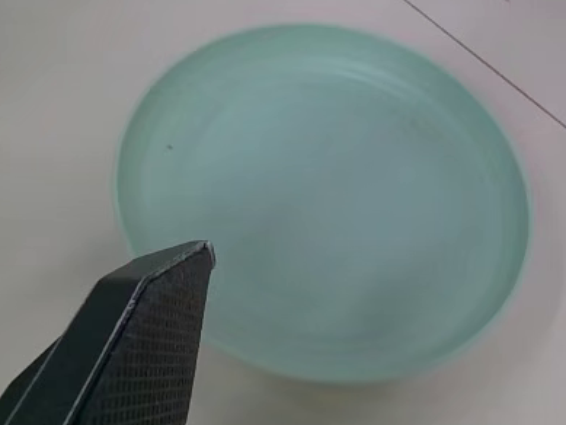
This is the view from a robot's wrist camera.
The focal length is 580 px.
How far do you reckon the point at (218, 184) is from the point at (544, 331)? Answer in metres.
0.173 m
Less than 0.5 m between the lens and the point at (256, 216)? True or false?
true
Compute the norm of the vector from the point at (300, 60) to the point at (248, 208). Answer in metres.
0.095 m
